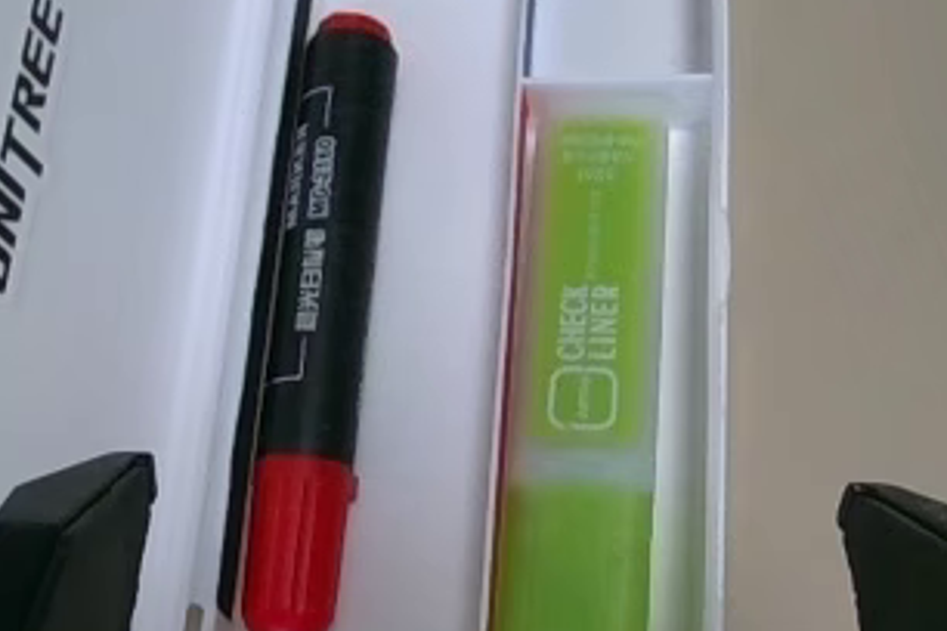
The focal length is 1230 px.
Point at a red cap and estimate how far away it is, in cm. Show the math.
Pixel: (301, 493)
Edge pixels: (249, 549), (342, 557)
Size in the image = √((342 − 249)² + (557 − 549)²) = 93 px
Actual size ≈ 1.6 cm
Depth = focal length × actual size / size in the image = 1230 × 1.6 / 93 = 21.2 cm
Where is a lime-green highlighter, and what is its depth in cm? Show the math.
Pixel: (577, 515)
Edge pixels: (511, 404), (654, 410)
Size in the image = √((654 − 511)² + (410 − 404)²) = 143 px
Actual size ≈ 2.4 cm
Depth = focal length × actual size / size in the image = 1230 × 2.4 / 143 = 20.6 cm
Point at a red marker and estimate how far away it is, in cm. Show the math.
Pixel: (307, 428)
Edge pixels: (272, 327), (364, 336)
Size in the image = √((364 − 272)² + (336 − 327)²) = 92 px
Actual size ≈ 1.7 cm
Depth = focal length × actual size / size in the image = 1230 × 1.7 / 92 = 22.7 cm
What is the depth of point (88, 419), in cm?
20.2
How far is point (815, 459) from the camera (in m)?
0.213
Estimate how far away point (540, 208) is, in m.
0.223
